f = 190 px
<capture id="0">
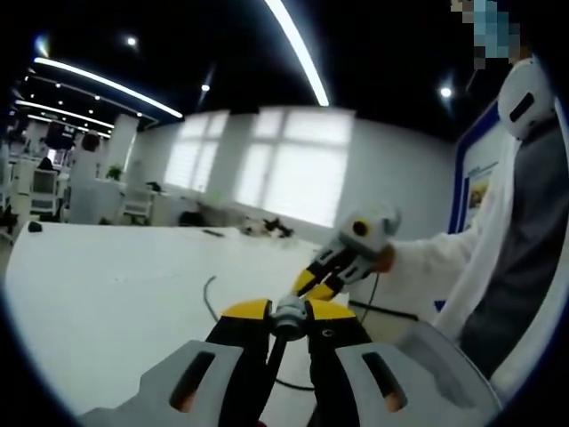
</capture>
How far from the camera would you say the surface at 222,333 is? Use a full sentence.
Measured from the camera, the surface at 222,333 is 0.06 meters away.
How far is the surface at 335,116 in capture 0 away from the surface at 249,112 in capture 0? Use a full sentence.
The vector from the surface at 335,116 in capture 0 to the surface at 249,112 in capture 0 has a length of 1.44 meters.
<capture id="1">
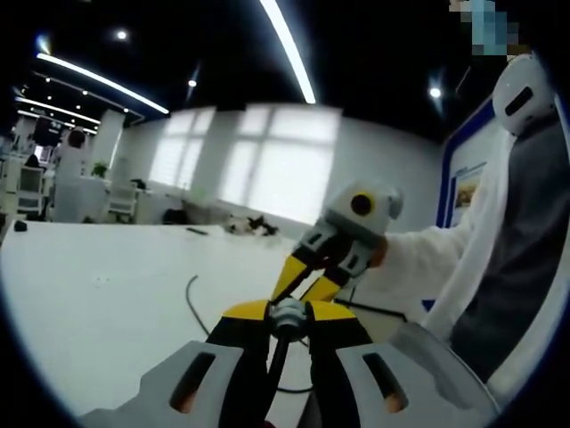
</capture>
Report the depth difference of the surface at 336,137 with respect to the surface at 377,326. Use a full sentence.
In this image, the surface at 336,137 is behind the surface at 377,326 by roughly 0.52 meters.
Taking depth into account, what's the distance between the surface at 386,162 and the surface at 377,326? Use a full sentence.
The distance separating the surface at 386,162 and the surface at 377,326 is roughly 2.06 meters.
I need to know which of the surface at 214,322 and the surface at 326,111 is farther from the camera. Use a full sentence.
Of the surface at 214,322 and the surface at 326,111, the one sitting further away is the surface at 326,111.
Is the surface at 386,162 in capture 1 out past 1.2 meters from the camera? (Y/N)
Y.
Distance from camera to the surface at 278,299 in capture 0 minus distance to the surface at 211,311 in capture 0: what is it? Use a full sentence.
The depth offset of the surface at 278,299 in capture 0 relative to the surface at 211,311 in capture 0 is 0.19 meters.
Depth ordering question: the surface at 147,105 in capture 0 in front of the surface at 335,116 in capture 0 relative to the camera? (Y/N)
N.
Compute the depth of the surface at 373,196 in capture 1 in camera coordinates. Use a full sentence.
The surface at 373,196 in capture 1 lies at roughly 0.19 meters from the camera.
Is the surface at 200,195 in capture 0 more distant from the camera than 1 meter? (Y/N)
Y.
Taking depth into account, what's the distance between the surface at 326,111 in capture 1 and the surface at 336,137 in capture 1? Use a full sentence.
The surface at 326,111 in capture 1 and the surface at 336,137 in capture 1 are 0.44 meters apart.
